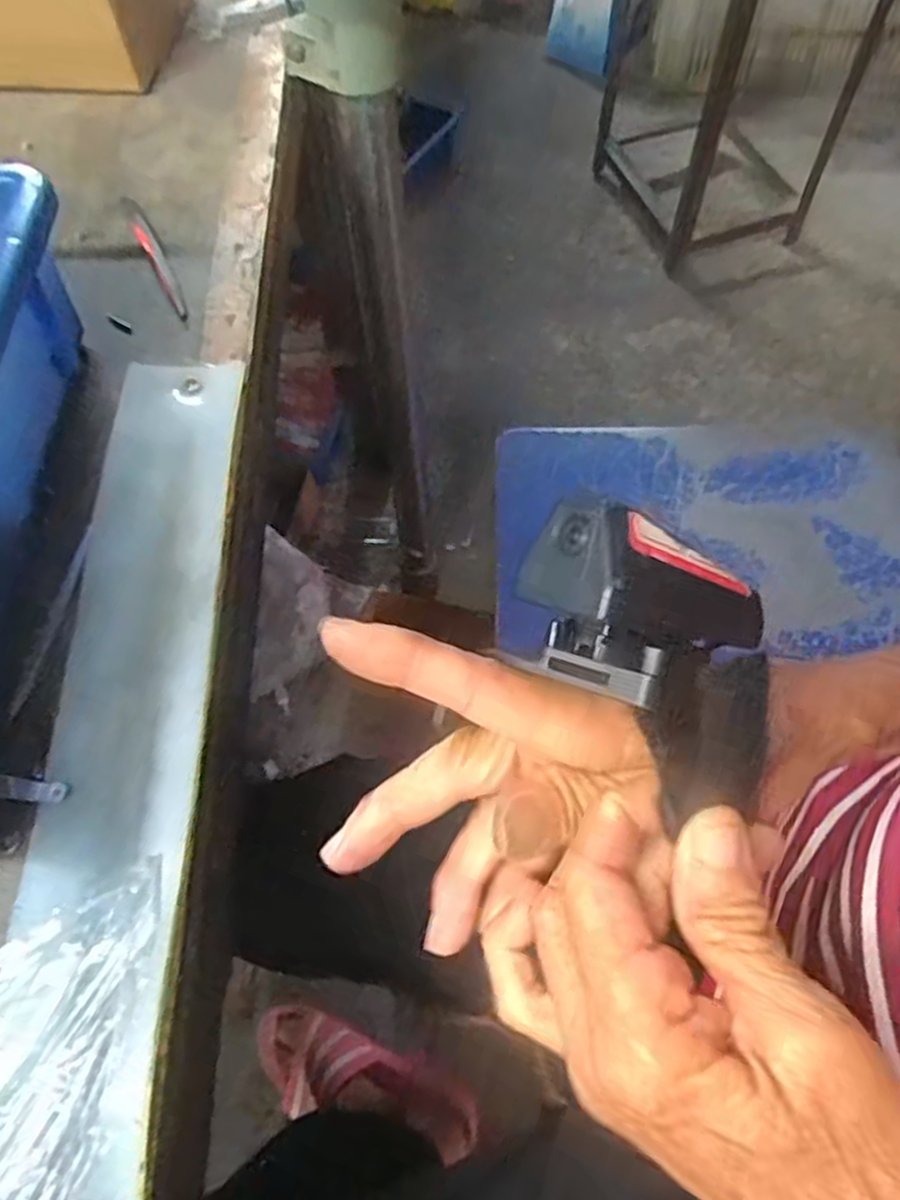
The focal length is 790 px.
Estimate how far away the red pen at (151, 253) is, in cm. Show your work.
Opposite edges: (123, 198), (188, 317)
Physical size parallel to the image plane: about 6.9 cm
Apparent size = sqrt((188 - 123)^2 + (317 - 198)^2) = 136 px
Distance from the camera = focal length * physical size / apparent size = 790 * 6.9 / 136 = 40.1 cm
